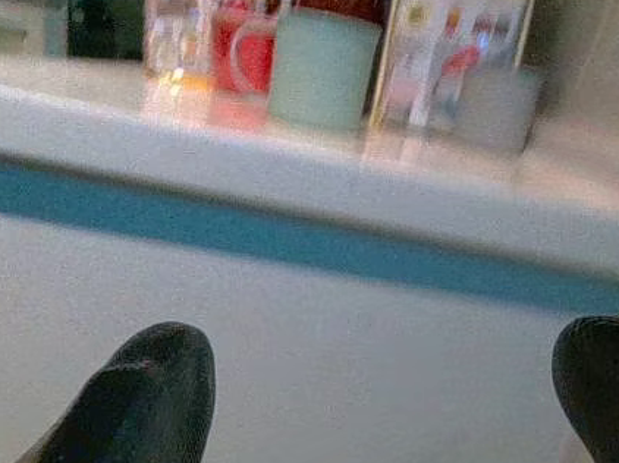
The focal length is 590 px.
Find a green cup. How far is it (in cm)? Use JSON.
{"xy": [323, 59], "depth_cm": 46.5}
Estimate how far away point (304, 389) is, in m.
0.42
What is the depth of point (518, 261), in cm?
37.1
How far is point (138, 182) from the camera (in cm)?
35.6
